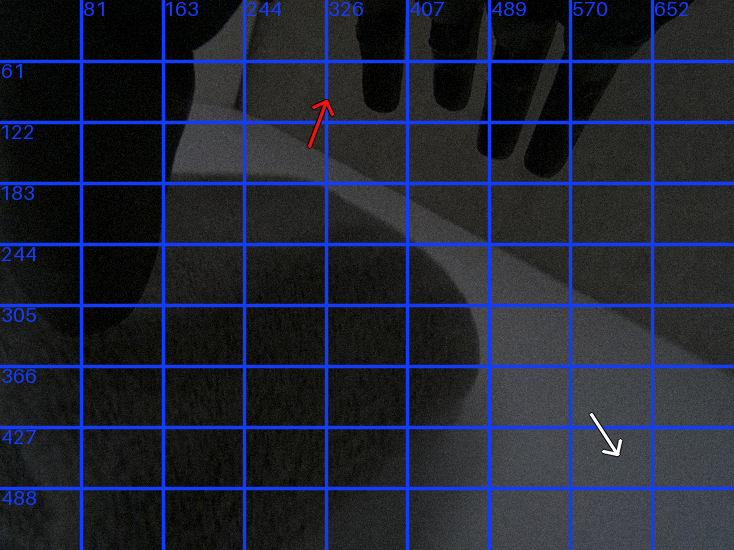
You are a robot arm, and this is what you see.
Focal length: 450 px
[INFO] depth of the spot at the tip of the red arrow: 805 mm
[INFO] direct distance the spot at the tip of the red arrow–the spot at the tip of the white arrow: 690 mm
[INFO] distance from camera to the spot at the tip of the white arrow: 354 mm
